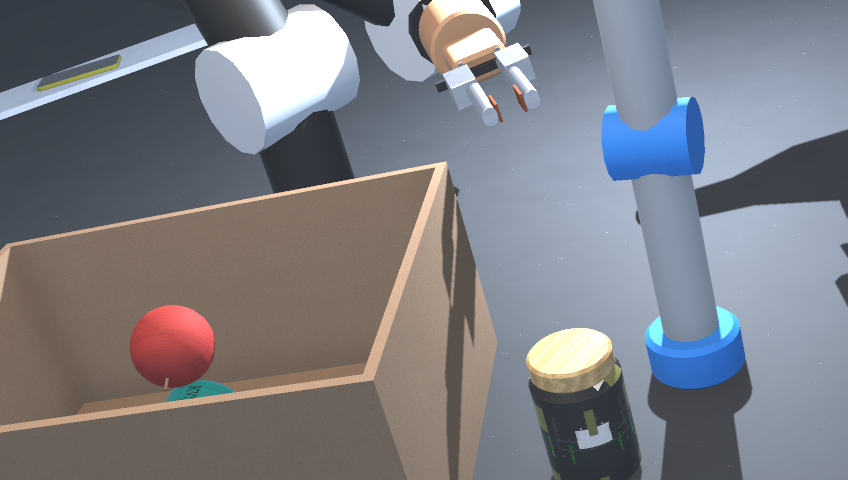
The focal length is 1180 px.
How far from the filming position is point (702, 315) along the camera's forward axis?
33.35 inches

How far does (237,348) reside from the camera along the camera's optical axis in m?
1.030

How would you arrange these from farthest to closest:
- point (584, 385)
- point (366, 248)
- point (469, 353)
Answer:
point (366, 248)
point (469, 353)
point (584, 385)

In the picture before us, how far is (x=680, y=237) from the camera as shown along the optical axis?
818 millimetres

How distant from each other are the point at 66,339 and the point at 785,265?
62.9 centimetres

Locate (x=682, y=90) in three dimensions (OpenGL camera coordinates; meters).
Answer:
(0.304, 0.176, -1.384)

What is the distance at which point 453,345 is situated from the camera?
0.849 m

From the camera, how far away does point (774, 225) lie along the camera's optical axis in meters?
1.044

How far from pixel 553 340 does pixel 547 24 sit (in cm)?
105.3

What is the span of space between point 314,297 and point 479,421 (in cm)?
19.2

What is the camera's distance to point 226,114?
1143 millimetres

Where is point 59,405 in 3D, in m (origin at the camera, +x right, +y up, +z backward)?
(-0.325, -0.147, -1.048)

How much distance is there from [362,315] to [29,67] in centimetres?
172.1

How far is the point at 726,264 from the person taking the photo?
1.007 meters

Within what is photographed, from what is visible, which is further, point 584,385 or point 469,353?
point 469,353

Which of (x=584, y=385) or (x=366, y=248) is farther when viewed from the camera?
(x=366, y=248)

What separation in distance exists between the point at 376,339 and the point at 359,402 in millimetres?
46

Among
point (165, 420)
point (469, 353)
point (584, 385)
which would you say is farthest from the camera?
point (469, 353)

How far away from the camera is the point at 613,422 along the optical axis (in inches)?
30.07

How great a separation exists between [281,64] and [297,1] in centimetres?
128.9

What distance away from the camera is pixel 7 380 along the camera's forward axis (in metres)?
0.982

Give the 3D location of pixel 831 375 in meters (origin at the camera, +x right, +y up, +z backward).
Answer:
(0.289, -0.096, -0.834)
